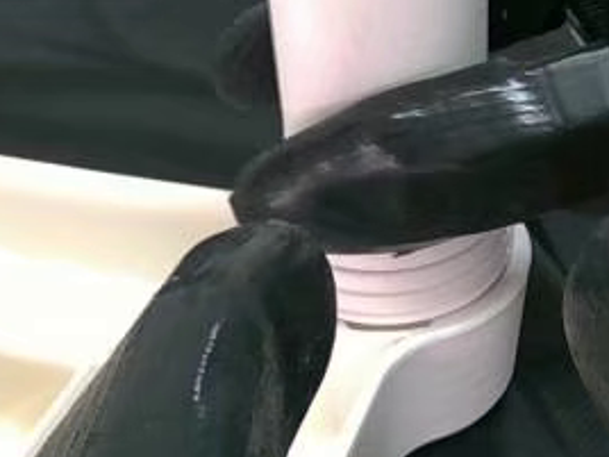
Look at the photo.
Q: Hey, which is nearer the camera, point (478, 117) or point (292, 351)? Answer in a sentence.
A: Pretty sure it's point (292, 351).
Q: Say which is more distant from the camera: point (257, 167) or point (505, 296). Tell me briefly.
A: Point (505, 296), by depth.
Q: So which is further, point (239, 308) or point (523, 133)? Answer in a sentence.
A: I think point (523, 133).
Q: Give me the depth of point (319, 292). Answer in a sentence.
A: I'd estimate 9.9 centimeters.
